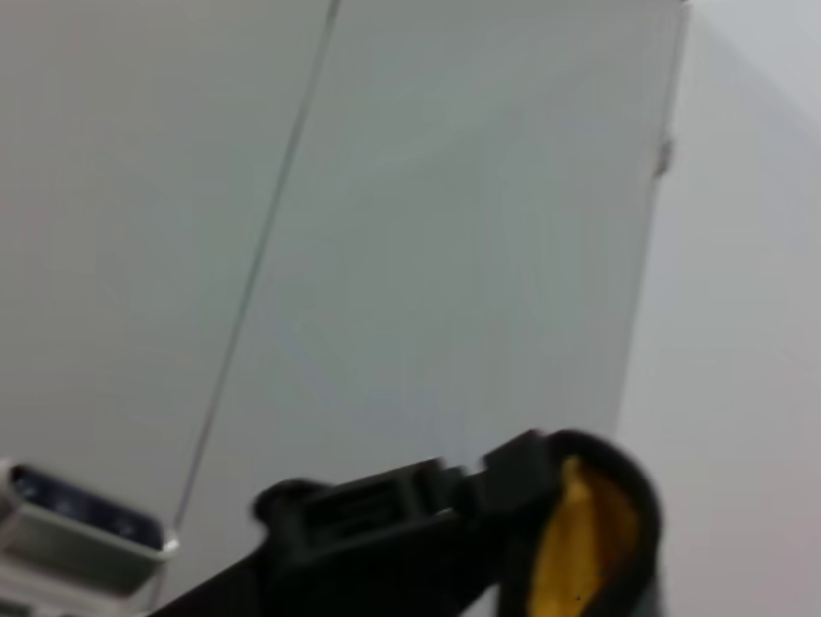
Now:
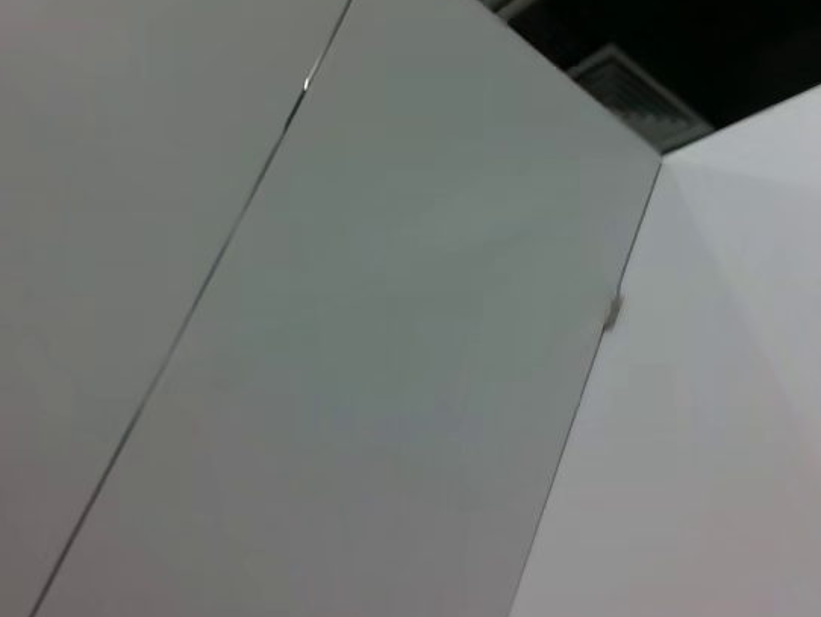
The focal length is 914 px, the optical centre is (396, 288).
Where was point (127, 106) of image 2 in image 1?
[183, 14]
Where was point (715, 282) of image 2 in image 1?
[764, 98]
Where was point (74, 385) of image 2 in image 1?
[189, 279]
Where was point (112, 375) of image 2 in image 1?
[220, 266]
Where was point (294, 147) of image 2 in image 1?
[342, 34]
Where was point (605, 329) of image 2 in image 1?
[659, 174]
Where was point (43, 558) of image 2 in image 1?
[193, 437]
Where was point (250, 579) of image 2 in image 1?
[380, 438]
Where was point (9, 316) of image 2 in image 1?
[118, 221]
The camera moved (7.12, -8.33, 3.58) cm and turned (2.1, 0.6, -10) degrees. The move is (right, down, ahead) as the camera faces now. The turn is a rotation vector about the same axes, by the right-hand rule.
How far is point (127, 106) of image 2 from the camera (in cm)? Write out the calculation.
Match in image 1: (183, 14)
Lens distortion: small
Without the rotation = (183, 14) rotated by (-2.1, -0.6, 10) degrees = (223, 16)
Shift in x = 223 - 127 = 96 px
Pixels from centre = 223 - 396 = -173 px
Depth = (focal length × move right - pixels from centre × move ahead) / shift = (914 × 7.12 - (-173) × 3.58) / 96 = (6507.68 - (-619.34)) / 96 = 7127.02 / 96 = 74.2 cm
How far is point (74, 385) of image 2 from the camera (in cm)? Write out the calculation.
Match in image 1: (189, 279)
Lens distortion: small
Without the rotation = (189, 279) rotated by (-2.1, -0.6, 10) degrees = (181, 276)
Shift in y = 276 - 385 = -109 px
Pixels from centre = 276 - 288 = -12 px
Depth = (focal length × move down - pixels from centre × move ahead) / shift = (914 × (-8.33) - (-12) × 3.58) / (-109) = (-7613.62 - (-42.96)) / (-109) = -7570.66 / (-109) = 69.5 cm
